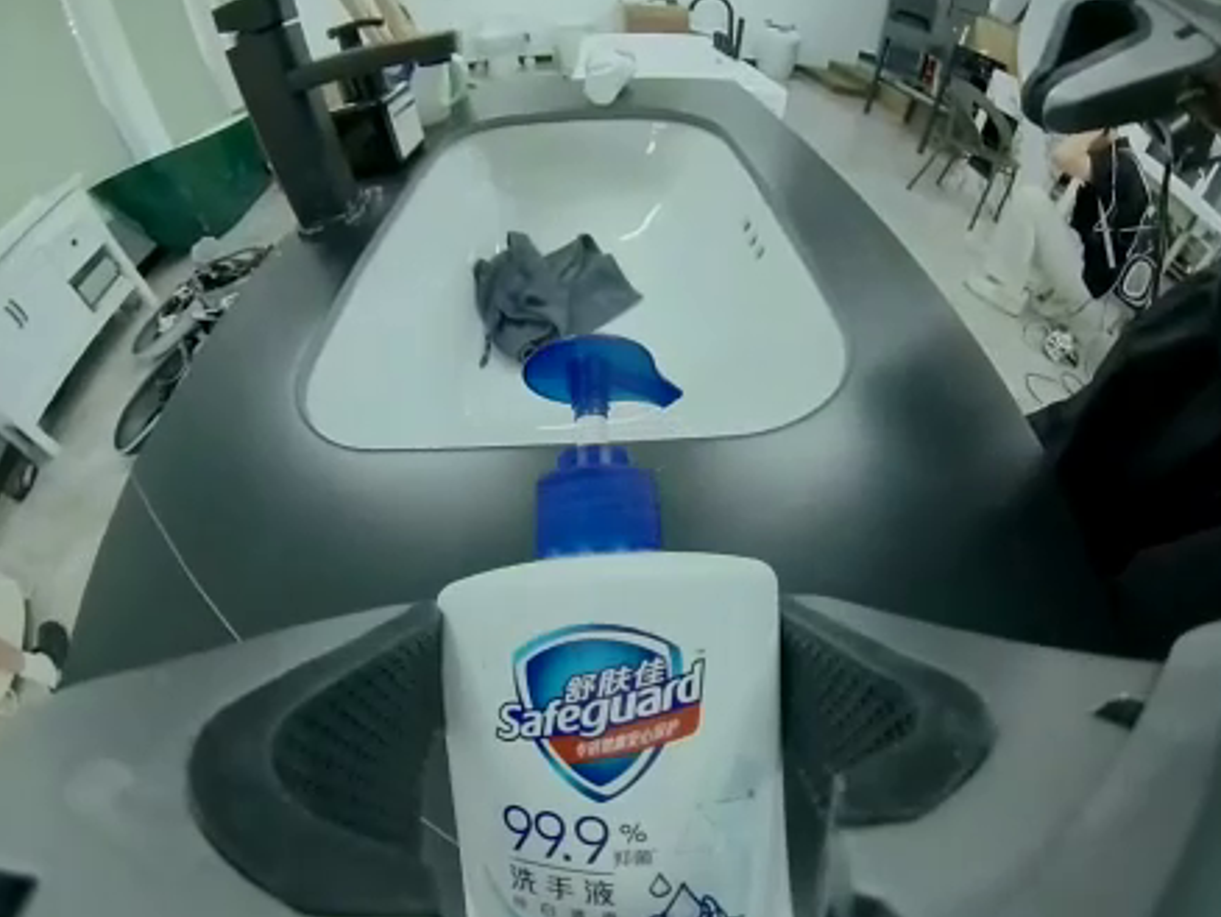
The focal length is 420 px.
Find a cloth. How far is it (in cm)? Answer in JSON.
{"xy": [533, 299], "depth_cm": 39.4}
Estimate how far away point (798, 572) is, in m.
0.132
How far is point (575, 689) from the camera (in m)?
0.064
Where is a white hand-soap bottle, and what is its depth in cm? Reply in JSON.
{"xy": [614, 667], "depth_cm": 6.4}
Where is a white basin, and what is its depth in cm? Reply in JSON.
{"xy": [734, 319], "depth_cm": 31.7}
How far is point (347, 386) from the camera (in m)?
0.223
